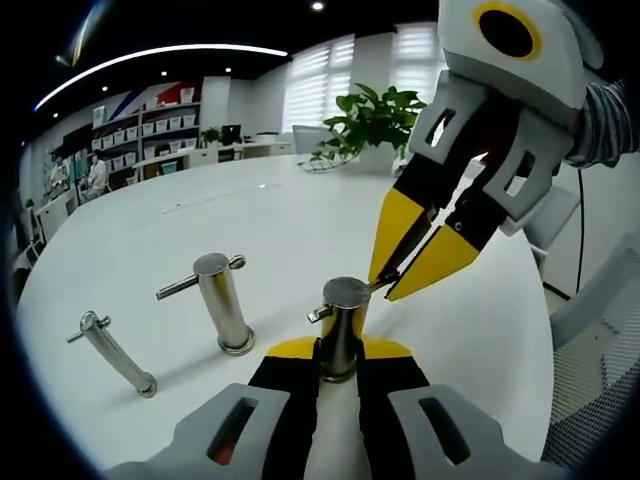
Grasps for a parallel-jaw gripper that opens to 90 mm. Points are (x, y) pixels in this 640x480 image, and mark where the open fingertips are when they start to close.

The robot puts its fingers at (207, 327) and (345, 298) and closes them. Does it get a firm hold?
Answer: No

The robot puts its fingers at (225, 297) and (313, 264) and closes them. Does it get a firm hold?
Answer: No

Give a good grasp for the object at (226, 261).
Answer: [[177, 304], [256, 321]]

